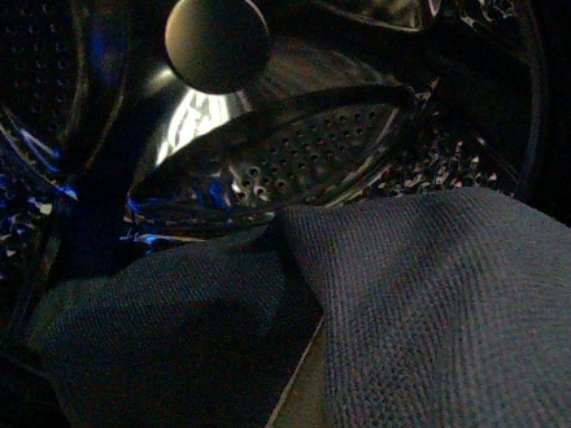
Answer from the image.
Measure how far the spot at pixel (358, 370) and the spot at pixel (330, 110) are from each other. Report lengths in inches. Answer: 23.2 in.
How far does the spot at pixel (79, 249) lie from the point of view of this shot in inches? Answer: 21.2 in.
What depth would a depth sensor at the camera report for the spot at pixel (330, 110) in inches? Answer: 25.1 in.
Which sits in front relative to the camera, the spot at pixel (152, 330) or the spot at pixel (358, 370)? Answer: The spot at pixel (358, 370).
I need to know: is the spot at pixel (365, 17) nearer the camera than the spot at pixel (327, 318) is? Answer: No.
Quick one: depth of the spot at pixel (4, 371) in inches? Answer: 12.6 in.
